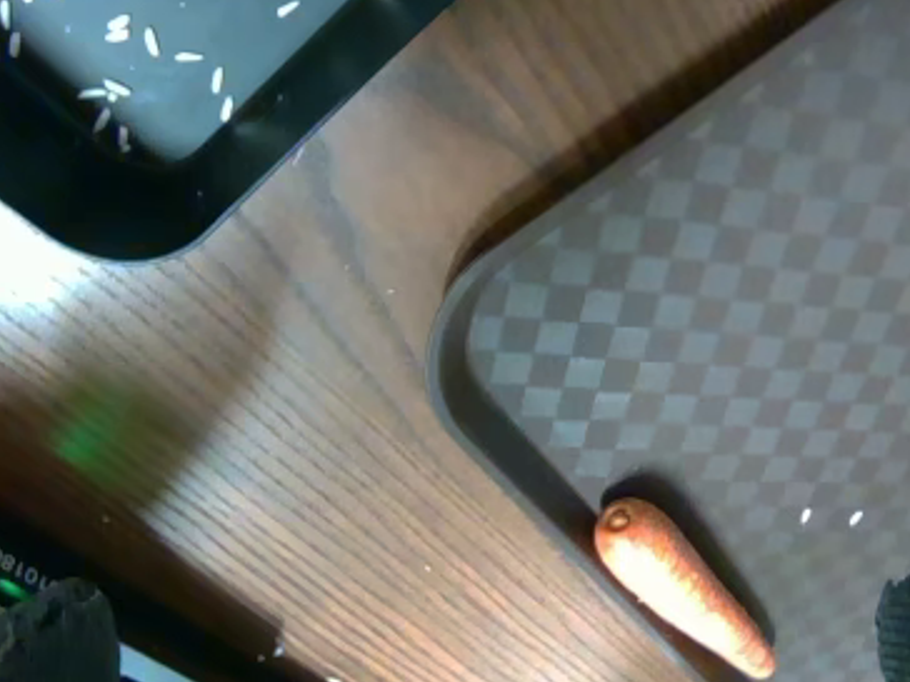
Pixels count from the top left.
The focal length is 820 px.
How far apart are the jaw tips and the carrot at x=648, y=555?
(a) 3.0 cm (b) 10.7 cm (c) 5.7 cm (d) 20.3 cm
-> (d)
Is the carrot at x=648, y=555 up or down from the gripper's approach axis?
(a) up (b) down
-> (b)
